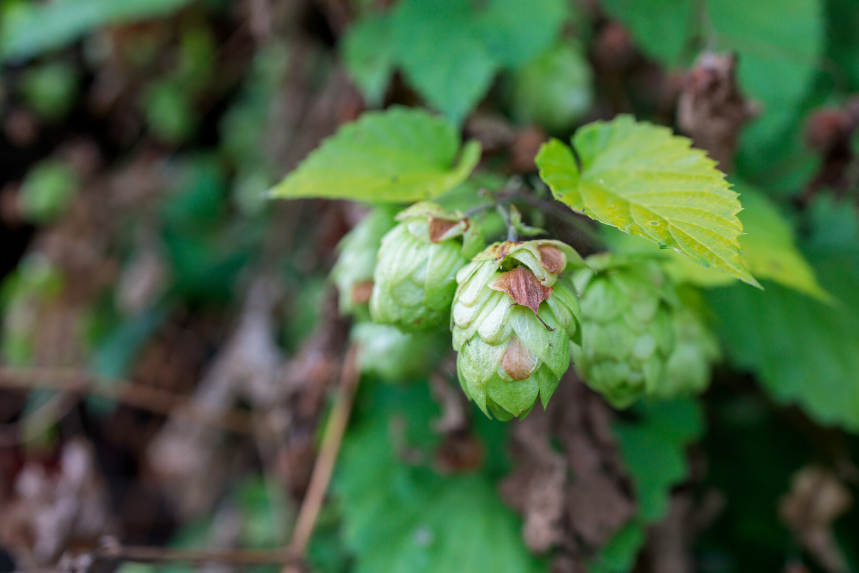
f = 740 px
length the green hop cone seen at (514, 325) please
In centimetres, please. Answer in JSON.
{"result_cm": 2.9}
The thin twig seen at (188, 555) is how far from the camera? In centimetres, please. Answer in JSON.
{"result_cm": 20.0}
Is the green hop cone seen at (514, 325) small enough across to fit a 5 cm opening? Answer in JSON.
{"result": true}
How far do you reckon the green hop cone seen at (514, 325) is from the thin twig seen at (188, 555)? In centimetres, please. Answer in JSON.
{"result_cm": 13.3}
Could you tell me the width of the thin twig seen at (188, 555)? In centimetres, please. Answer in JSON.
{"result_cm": 0.3}
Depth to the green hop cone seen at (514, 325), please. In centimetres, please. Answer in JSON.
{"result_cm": 11.7}
